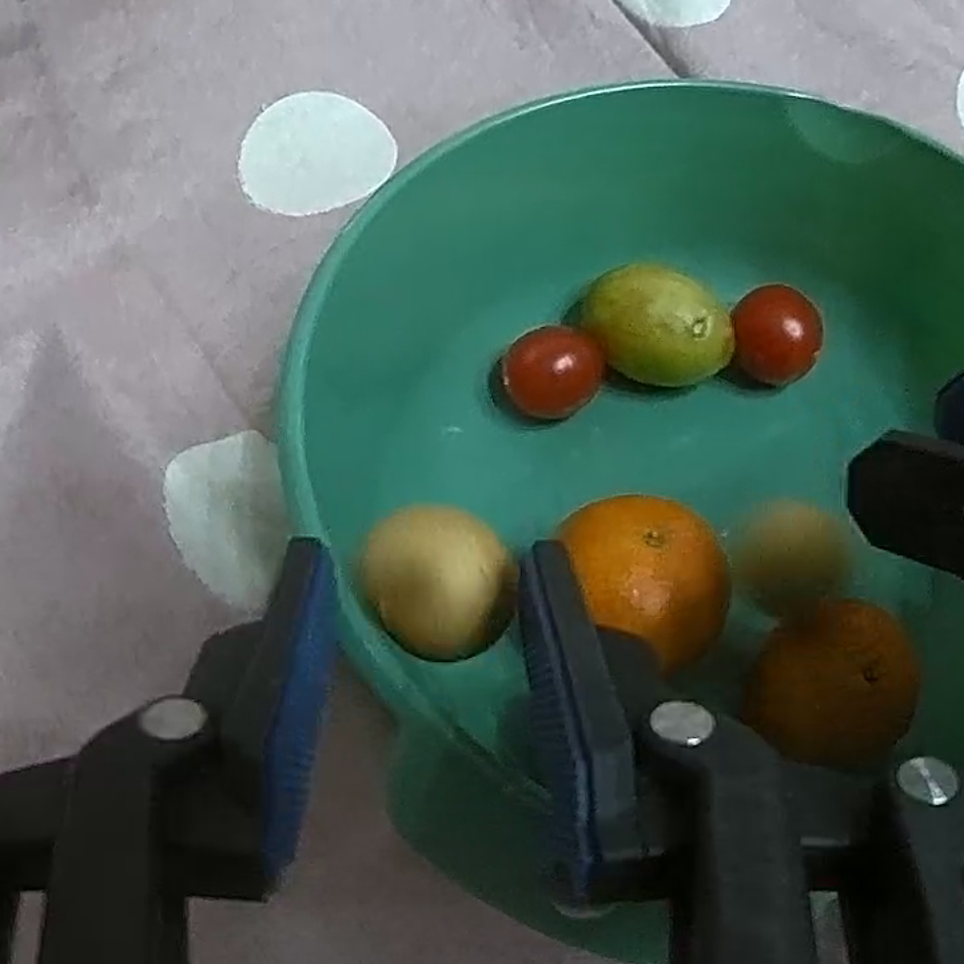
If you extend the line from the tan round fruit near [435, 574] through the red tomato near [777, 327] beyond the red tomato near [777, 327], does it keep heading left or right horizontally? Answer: right
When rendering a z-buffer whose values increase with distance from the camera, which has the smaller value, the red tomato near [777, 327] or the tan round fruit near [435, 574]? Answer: the tan round fruit
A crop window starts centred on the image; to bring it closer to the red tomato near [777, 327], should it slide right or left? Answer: right
